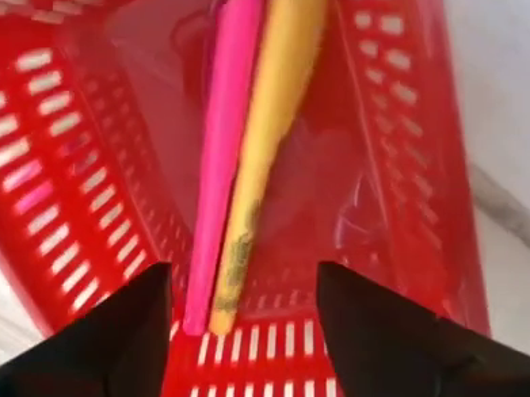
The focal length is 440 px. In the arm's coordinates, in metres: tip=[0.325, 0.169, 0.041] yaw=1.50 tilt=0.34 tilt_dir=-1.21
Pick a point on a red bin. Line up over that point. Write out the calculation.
Red bin: pixel (96, 164)
Spot straight below the gripper: (282, 201)
Offset right in the image ~ -0.060 m
Offset up in the image ~ 0.012 m
Image right, in the arm's axes = (cos(yaw), sin(yaw)) = (cos(1.50), sin(1.50)) = (0.071, 0.997)
Image up, in the arm's axes = (-sin(yaw), cos(yaw)) = (-0.997, 0.071)
Move = offset right * image right + offset up * image up = -0.060 * (0.071, 0.997) + 0.012 * (-0.997, 0.071) = (-0.016, -0.059) m
Goal = tip + move = (0.325, 0.169) + (-0.016, -0.059) = (0.309, 0.110) m
Distance to move = sqrt((-0.016)**2 + (-0.059)**2) = 0.061 m
Lined up to begin with (within 0.02 m)? 0.061 >= 0.02, so no
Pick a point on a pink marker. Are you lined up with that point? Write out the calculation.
Pink marker: pixel (225, 137)
Spot straight below the gripper: (282, 201)
Offset right in the image ~ -0.016 m
Offset up in the image ~ 0.026 m
Image right, in the arm's axes = (cos(yaw), sin(yaw)) = (cos(1.50), sin(1.50)) = (0.071, 0.997)
Image up, in the arm's axes = (-sin(yaw), cos(yaw)) = (-0.997, 0.071)
Move = offset right * image right + offset up * image up = -0.016 * (0.071, 0.997) + 0.026 * (-0.997, 0.071) = (-0.027, -0.014) m
Goal = tip + move = (0.325, 0.169) + (-0.027, -0.014) = (0.298, 0.155) m
Distance to move = sqrt((-0.027)**2 + (-0.014)**2) = 0.030 m
Lined up (within 0.02 m)? 0.030 >= 0.02, so no
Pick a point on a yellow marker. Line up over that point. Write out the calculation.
Yellow marker: pixel (275, 122)
Spot straight below the gripper: (282, 201)
Offset right in the image ~ -0.001 m
Offset up in the image ~ 0.031 m
Image right, in the arm's axes = (cos(yaw), sin(yaw)) = (cos(1.50), sin(1.50)) = (0.071, 0.997)
Image up, in the arm's axes = (-sin(yaw), cos(yaw)) = (-0.997, 0.071)
Move = offset right * image right + offset up * image up = -0.001 * (0.071, 0.997) + 0.031 * (-0.997, 0.071) = (-0.031, 0.001) m
Goal = tip + move = (0.325, 0.169) + (-0.031, 0.001) = (0.294, 0.170) m
Distance to move = sqrt((-0.031)**2 + 0.001**2) = 0.031 m
Lined up to begin with (within 0.02 m)? 0.031 >= 0.02, so no
